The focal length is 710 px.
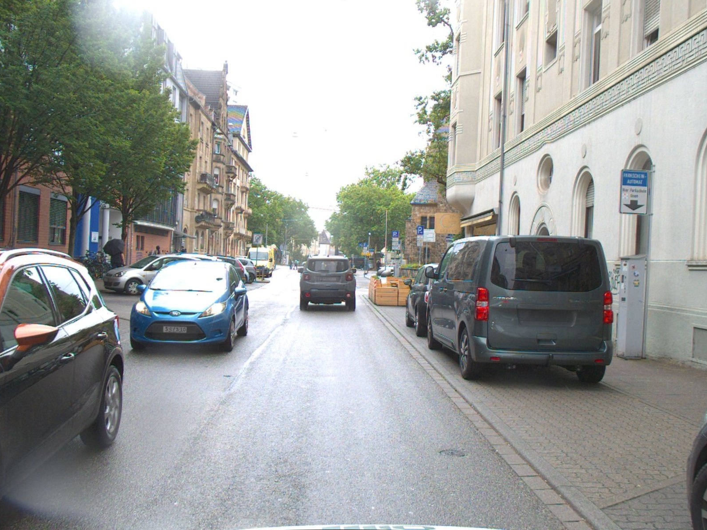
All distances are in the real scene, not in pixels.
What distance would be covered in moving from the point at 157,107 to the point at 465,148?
12.7 meters

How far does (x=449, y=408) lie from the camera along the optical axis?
25.2 feet

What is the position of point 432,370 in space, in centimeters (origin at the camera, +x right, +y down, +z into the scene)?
(114, 146, 1037)

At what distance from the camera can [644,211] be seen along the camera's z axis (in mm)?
14473

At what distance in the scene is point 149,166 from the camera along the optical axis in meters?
29.4

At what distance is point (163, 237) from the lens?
60308 millimetres

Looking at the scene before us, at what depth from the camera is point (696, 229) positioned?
11.7 meters

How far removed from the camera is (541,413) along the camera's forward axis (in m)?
7.36

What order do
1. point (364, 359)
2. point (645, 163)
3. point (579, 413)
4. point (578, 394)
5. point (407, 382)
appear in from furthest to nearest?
point (645, 163)
point (364, 359)
point (407, 382)
point (578, 394)
point (579, 413)

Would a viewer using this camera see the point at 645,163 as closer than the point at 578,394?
No

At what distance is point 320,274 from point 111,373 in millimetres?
16260

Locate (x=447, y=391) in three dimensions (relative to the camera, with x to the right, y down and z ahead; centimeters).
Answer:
(114, 145, 863)

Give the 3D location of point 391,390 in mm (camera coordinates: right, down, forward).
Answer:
(447, 1425, 8497)

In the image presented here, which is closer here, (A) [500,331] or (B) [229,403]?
(B) [229,403]

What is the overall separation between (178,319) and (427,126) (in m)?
37.1

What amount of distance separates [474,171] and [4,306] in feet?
85.1

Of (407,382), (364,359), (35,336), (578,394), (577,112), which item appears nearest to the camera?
(35,336)

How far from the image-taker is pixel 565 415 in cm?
727

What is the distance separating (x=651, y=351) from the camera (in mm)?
12887

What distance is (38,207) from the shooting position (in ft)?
113

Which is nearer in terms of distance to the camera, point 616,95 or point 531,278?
point 531,278

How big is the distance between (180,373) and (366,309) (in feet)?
45.0

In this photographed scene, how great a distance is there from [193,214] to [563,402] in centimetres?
6671
